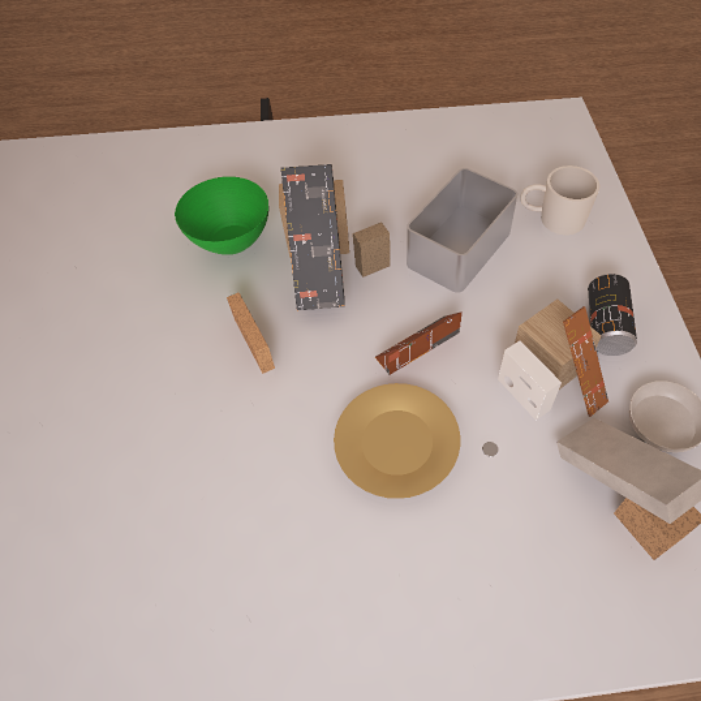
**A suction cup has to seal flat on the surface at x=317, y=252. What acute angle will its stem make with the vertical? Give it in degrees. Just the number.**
49

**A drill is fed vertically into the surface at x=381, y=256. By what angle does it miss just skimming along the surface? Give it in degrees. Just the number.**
0

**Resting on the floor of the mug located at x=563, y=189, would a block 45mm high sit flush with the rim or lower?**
Yes.

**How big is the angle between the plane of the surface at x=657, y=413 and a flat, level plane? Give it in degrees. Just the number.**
0

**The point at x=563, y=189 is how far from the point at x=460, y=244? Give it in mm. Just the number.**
223

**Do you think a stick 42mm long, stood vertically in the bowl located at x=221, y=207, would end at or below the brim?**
Yes.

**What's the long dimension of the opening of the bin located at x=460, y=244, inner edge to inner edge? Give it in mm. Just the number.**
178

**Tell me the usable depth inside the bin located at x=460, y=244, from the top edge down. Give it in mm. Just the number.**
90

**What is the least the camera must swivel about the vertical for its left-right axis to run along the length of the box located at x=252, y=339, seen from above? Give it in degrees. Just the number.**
63

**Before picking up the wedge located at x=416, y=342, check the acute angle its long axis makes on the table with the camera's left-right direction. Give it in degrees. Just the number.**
33

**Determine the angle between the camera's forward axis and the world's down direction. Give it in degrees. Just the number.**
34

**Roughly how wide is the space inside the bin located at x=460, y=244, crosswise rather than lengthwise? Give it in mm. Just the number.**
110

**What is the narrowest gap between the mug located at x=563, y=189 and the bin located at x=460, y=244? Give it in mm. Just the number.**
36

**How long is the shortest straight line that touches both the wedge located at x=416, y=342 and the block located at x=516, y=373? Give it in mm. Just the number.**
104

